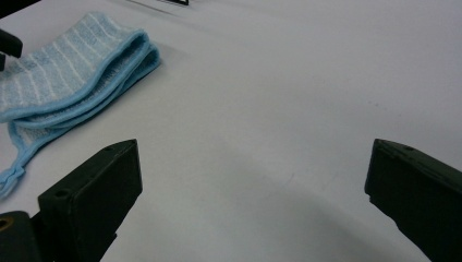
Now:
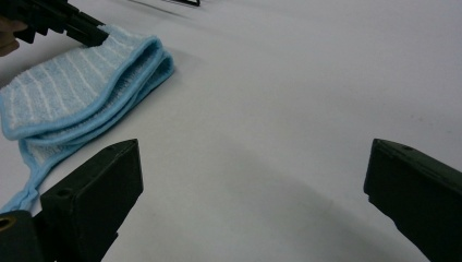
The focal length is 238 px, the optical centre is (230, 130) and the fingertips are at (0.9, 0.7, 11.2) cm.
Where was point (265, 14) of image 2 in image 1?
[250, 14]
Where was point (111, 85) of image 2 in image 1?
[98, 74]
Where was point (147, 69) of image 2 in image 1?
[134, 60]
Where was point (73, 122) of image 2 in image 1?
[61, 107]
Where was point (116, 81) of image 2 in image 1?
[103, 70]
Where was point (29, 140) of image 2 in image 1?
[18, 122]
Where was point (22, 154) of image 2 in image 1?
[10, 136]
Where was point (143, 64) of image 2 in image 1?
[130, 56]
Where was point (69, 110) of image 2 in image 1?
[57, 96]
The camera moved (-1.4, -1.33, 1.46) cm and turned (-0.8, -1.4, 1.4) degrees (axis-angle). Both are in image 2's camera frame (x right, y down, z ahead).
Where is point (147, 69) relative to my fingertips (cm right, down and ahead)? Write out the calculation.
In image 1: (134, 60)
Lens distortion: small
Without the rotation = (134, 60) rotated by (0.8, 1.4, -1.4) degrees = (139, 59)
Shift in y = 59 - 69 = -10 px
Pixels from centre = 59 - 130 = -71 px
Depth = (focal length * move down - pixels from centre * move ahead) / shift = (238 * (-1.33) - (-71) * 1.46) / (-10) = (-316.54 - (-103.66)) / (-10) = -212.88 / (-10) = 21.3 cm
Right of the camera = (x - centre x) * depth / focal length = (147 - 230) * 21.3 / 238 = -7.4 cm
Down from the camera = (y - centre y) * depth / focal length = (69 - 130) * 21.3 / 238 = -5.5 cm
Offset = (right, down, depth) - fingertips = (-7.4, -5.5, 21.3) - (0.9, 0.7, 11.2) = (-8.3, -6.2, 10.1) cm
Between the fingers? no
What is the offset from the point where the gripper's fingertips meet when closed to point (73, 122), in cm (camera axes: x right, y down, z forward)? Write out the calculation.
In image 1: (61, 107)
Lens distortion: small, but the shift is too small to rely on once the turn is undone
Depth: about 18.8 cm
Right of the camera = (x - centre x) * depth / focal length = (73 - 230) * 18.8 / 238 = -12.4 cm
Down from the camera = (y - centre y) * depth / focal length = (122 - 130) * 18.8 / 238 = -0.6 cm
Offset = (right, down, depth) - fingertips = (-12.4, -0.6, 18.8) - (0.9, 0.7, 11.2) = (-13.3, -1.3, 7.6) cm
Between the fingers? no
